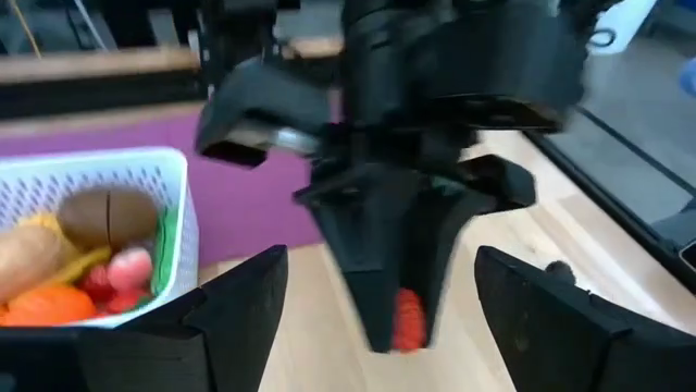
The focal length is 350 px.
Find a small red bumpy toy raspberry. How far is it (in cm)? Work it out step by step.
Pixel: (409, 325)
Endpoints: (407, 352), (413, 290)
Span in pixels = √((413 - 407)² + (352 - 290)²) = 62 px
Actual span ≈ 2.6 cm
Distance = focal length × actual span / span in pixels = 350 × 2.6 / 62 = 14.7 cm
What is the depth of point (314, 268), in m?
0.319
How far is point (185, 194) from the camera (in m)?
0.259
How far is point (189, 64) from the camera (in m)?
0.528
